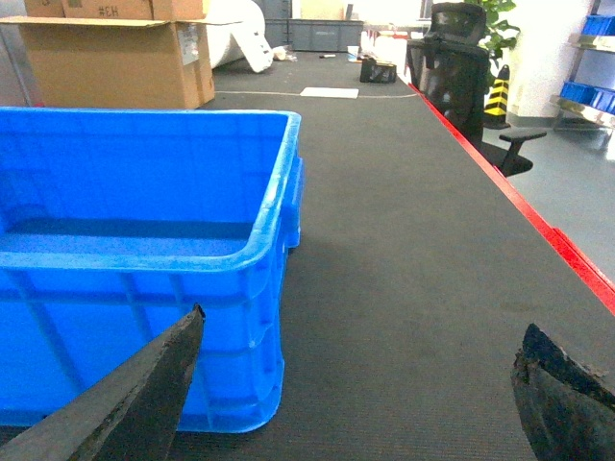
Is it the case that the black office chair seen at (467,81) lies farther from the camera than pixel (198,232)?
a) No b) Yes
b
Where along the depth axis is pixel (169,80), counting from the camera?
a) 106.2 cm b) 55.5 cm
a
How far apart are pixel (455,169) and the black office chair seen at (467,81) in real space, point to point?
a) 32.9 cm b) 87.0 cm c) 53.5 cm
b
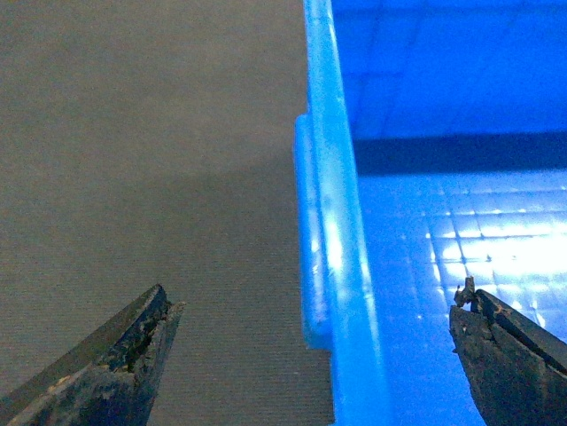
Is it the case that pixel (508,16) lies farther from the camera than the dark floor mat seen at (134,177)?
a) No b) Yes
a
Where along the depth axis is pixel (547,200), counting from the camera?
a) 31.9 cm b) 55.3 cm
a
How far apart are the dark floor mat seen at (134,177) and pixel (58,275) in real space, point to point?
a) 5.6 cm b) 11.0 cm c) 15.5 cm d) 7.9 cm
b
